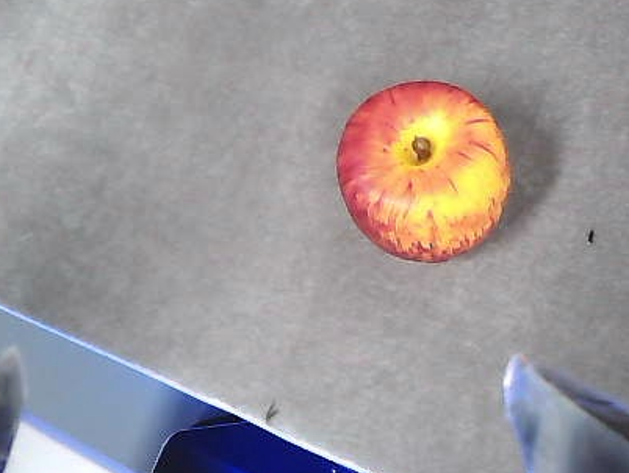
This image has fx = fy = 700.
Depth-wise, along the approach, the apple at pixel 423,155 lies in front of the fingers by 16 cm.
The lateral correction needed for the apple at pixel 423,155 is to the right.
